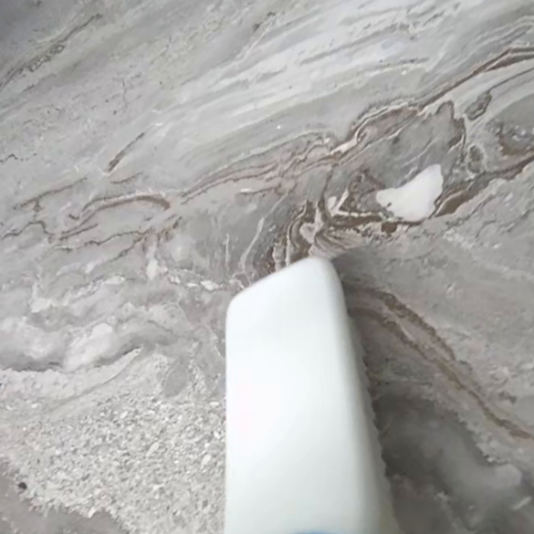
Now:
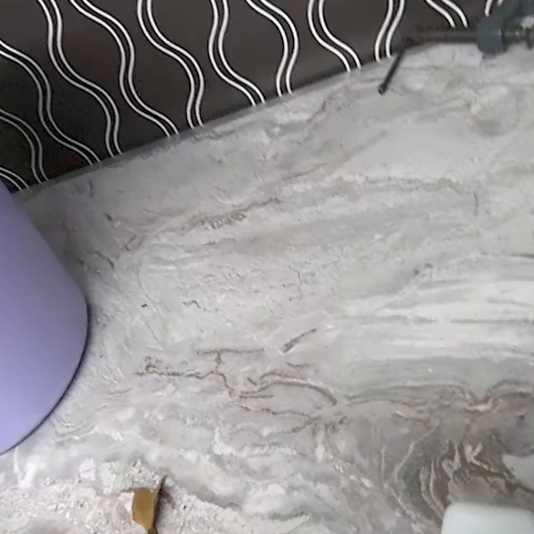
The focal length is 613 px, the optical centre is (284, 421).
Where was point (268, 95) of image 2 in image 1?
out of view
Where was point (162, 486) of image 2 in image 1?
out of view
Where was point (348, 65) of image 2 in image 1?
out of view
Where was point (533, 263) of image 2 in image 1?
out of view
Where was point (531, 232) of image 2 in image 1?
out of view
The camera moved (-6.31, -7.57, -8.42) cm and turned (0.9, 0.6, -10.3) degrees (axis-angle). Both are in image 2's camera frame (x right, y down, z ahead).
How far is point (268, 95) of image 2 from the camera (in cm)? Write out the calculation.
In image 1: out of view, so can't triangulate
Depth by eye ≈ 51.4 cm
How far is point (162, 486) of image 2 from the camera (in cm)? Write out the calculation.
In image 1: out of view, so can't triangulate
Depth by eye ≈ 35.1 cm
